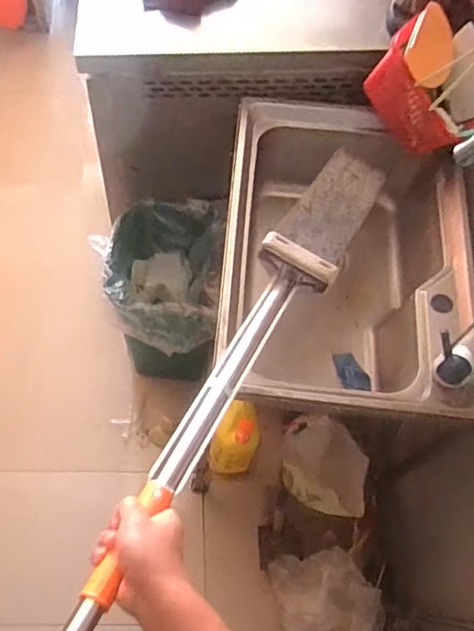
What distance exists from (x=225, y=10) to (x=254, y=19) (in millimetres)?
69

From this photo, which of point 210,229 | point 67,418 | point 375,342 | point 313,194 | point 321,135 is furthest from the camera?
point 67,418

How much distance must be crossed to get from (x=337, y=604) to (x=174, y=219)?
105.2 cm

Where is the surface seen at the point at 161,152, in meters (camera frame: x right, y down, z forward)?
(-0.191, -0.381, 1.373)

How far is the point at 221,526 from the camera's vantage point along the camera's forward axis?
1.47 meters

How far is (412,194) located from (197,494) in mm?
931

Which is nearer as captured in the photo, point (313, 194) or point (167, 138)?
point (313, 194)

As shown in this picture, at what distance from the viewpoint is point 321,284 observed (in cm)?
85.6

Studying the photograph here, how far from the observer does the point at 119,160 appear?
4.499ft

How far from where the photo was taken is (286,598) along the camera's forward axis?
136.2 cm

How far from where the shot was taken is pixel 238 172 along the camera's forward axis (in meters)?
1.15

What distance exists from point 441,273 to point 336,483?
0.51 m

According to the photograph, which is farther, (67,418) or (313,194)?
(67,418)

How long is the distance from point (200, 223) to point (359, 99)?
47.2 centimetres

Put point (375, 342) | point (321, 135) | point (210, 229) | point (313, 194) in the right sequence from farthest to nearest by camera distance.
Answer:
point (210, 229)
point (321, 135)
point (375, 342)
point (313, 194)

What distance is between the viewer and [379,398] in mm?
919

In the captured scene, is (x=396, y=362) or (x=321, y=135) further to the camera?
(x=321, y=135)

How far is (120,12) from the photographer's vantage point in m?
1.22

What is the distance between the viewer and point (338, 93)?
1.25 metres

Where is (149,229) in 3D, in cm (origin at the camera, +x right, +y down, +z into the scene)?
(-24.4, -22.5, 151.5)

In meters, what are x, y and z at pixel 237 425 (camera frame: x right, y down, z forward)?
(-0.001, 0.233, 1.106)

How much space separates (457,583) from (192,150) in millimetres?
1127

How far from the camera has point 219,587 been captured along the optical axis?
1420 millimetres
